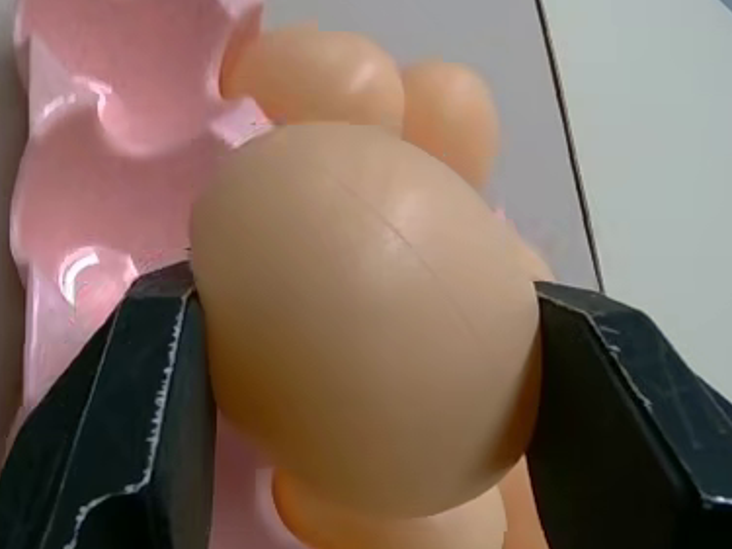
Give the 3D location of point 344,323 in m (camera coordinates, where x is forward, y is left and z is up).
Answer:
(0.080, 0.002, -0.005)

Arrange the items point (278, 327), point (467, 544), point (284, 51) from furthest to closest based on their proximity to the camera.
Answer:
point (284, 51), point (467, 544), point (278, 327)

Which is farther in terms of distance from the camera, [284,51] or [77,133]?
[284,51]

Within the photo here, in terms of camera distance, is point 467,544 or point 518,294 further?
point 467,544

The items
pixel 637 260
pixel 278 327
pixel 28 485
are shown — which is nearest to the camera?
pixel 28 485

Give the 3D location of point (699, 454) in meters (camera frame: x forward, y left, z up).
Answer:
(0.067, -0.028, -0.015)

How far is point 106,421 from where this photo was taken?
6.4cm

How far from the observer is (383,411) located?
0.264 feet

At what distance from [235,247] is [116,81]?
9.9 centimetres

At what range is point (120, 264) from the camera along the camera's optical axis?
14.5 cm

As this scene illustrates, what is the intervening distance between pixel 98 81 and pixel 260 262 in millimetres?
103

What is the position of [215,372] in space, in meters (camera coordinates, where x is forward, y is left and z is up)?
(0.085, 0.017, -0.011)

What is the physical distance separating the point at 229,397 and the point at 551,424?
0.116ft

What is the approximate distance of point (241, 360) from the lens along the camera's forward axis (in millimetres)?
83

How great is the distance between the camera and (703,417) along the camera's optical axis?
0.070 metres

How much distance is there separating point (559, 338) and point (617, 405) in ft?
0.044

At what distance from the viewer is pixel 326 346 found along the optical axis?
0.262 ft

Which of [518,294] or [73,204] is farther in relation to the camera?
[73,204]

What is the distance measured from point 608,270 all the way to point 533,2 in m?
0.148

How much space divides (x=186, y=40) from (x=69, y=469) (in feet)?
0.421

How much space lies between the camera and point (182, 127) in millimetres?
154

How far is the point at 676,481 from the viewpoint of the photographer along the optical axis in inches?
2.58

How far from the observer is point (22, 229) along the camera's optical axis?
0.384ft
